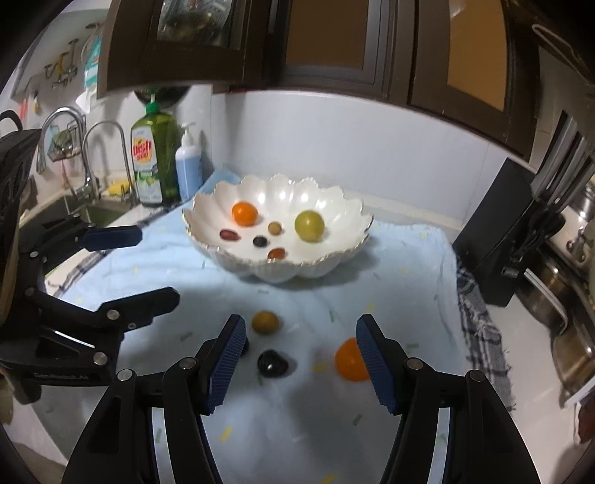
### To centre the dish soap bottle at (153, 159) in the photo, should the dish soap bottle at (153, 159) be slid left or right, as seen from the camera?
right

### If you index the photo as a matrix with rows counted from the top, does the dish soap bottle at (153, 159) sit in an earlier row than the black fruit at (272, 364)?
yes

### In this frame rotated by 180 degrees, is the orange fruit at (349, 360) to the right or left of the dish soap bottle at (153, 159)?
left

